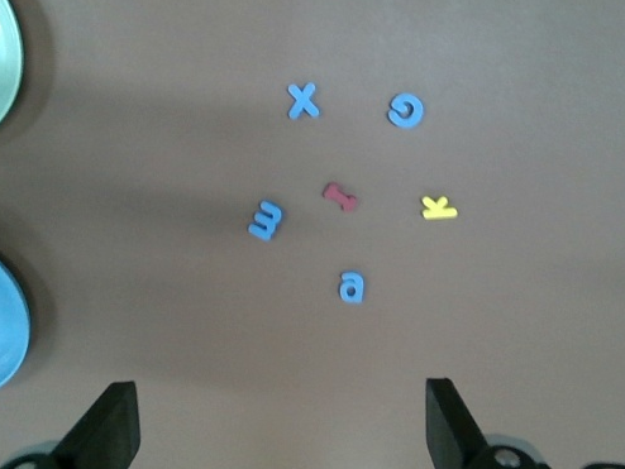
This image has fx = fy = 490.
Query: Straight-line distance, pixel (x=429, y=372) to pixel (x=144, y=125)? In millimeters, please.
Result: About 399 millimeters apart.
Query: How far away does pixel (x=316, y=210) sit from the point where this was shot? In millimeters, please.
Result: Depth: 496 millimeters.
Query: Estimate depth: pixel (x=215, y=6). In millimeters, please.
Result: That's 440 millimeters.
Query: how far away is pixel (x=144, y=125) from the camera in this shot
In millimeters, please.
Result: Maybe 476 millimeters.
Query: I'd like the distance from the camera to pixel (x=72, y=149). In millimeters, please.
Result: Somewhere near 486 millimeters.
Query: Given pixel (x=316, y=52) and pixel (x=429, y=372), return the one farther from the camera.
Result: Pixel (x=429, y=372) is further.
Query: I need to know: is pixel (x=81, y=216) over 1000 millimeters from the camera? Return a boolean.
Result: false
